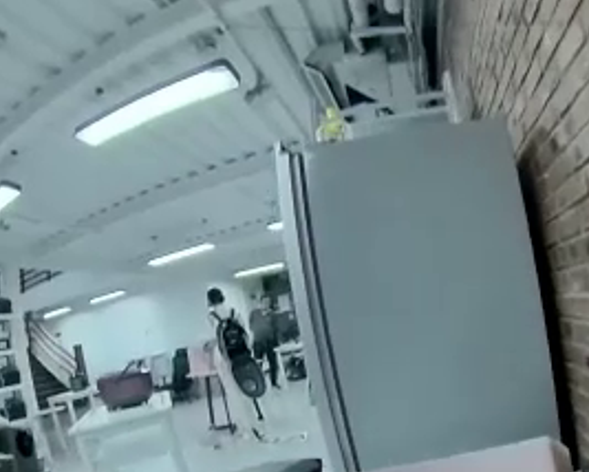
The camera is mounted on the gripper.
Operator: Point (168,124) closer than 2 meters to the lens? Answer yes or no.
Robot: no
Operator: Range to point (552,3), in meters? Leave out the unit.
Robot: 0.449
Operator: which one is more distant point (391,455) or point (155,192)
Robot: point (155,192)
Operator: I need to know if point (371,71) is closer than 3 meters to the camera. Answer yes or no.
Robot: yes
